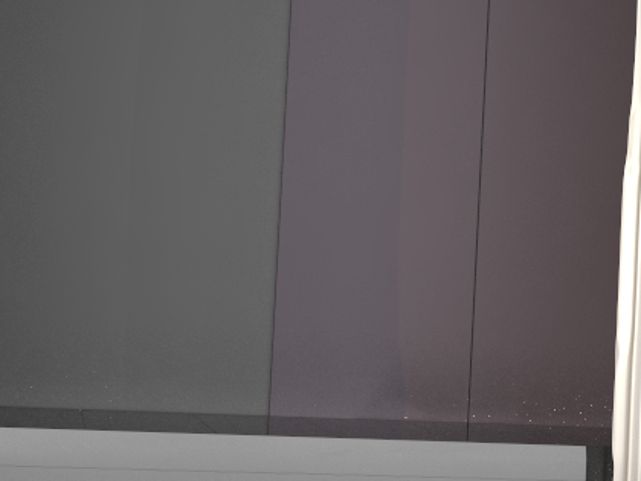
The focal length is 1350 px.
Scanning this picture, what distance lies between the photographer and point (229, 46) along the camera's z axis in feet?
21.4

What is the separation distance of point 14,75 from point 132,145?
0.62 meters

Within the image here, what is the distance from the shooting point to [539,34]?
6811 millimetres

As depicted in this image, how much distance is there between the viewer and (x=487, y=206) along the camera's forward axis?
6.72 metres

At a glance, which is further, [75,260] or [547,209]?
[547,209]

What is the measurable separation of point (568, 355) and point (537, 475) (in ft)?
4.04

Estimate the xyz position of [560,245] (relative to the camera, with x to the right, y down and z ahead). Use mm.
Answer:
(1211, 23, 6784)

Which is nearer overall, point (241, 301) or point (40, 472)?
point (40, 472)

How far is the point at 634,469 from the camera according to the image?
558cm

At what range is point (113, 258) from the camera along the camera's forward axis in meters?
6.37

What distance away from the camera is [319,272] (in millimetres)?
6537

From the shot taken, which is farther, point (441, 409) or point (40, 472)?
point (441, 409)

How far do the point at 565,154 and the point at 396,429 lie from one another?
5.73 ft

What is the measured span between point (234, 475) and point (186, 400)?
1.06m

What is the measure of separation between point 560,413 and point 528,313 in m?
0.53

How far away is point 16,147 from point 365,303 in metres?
1.81

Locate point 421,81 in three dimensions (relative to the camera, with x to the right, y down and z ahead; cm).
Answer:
(50, -78, 668)

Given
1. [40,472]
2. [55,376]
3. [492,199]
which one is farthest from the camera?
[492,199]

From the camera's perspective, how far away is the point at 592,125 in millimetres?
6846

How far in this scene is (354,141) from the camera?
660 cm

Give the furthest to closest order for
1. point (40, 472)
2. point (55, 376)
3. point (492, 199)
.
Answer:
1. point (492, 199)
2. point (55, 376)
3. point (40, 472)

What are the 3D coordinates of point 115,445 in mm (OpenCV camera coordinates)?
(-807, 805, 5320)

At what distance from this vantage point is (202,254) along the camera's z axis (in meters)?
6.45
